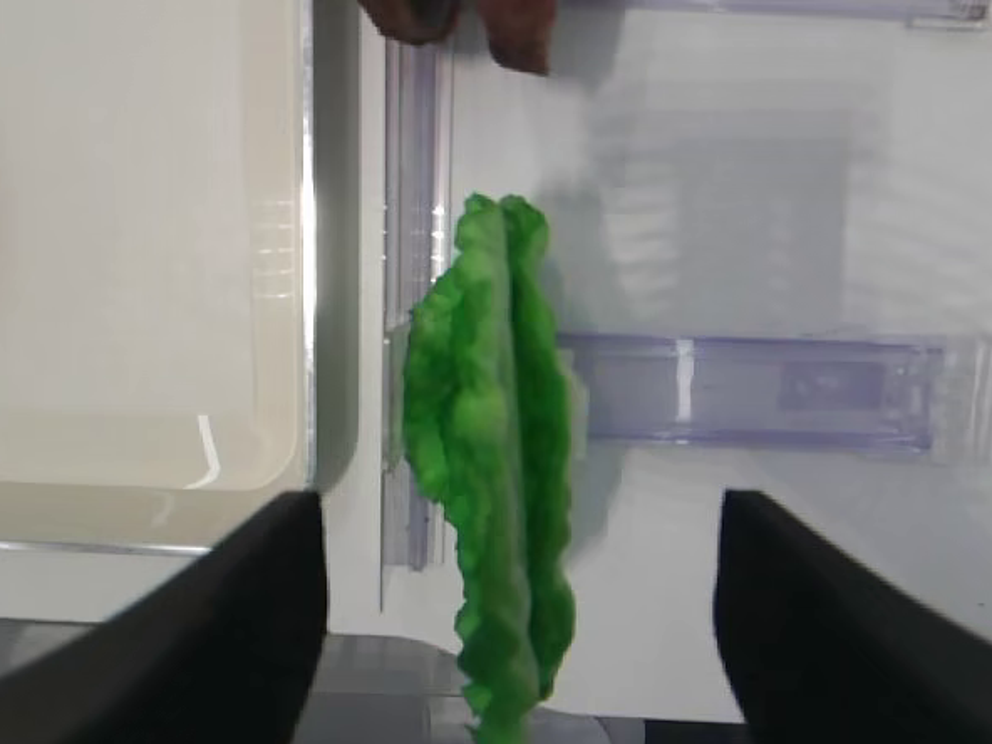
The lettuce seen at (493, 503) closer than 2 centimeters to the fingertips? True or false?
True

